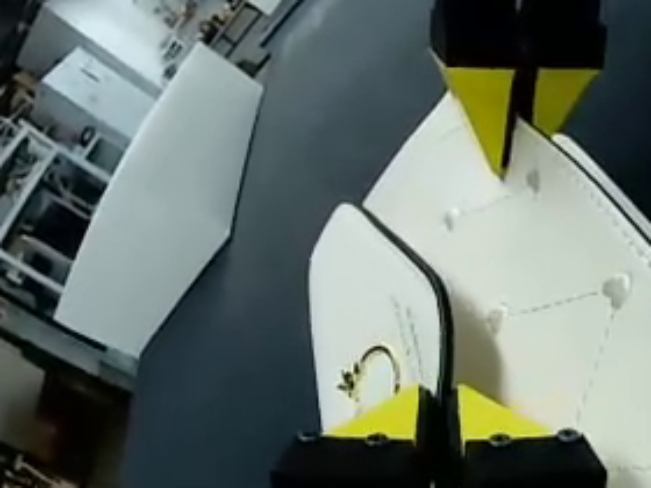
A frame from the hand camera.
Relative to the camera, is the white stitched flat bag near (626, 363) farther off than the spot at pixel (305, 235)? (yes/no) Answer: no
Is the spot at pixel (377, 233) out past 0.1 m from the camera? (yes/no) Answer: yes
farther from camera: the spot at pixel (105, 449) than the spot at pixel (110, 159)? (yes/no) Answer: no
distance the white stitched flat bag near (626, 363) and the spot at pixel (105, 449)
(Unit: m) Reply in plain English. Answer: I'd say 4.530 m.
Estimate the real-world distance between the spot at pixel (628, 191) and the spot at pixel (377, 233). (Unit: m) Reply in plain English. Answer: Roughly 0.100 m.
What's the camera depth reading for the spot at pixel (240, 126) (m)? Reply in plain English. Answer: The depth is 0.711 m.
